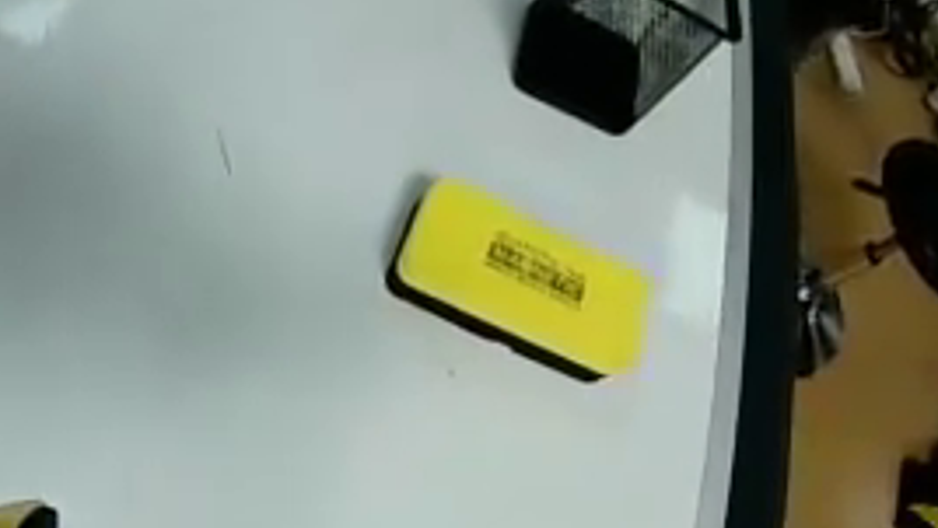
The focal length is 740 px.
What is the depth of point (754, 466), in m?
0.342
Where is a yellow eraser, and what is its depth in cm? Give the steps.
Position in the image: (477, 264)
Endpoints: (410, 227), (642, 342)
Span in pixels = √((642 − 410)² + (342 − 227)²) = 259 px
Physical span ≈ 11.4 cm
Distance from the camera = focal length × physical span / span in pixels = 740 × 11.4 / 259 = 32.6 cm
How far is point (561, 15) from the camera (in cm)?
41.4
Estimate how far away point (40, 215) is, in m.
0.257
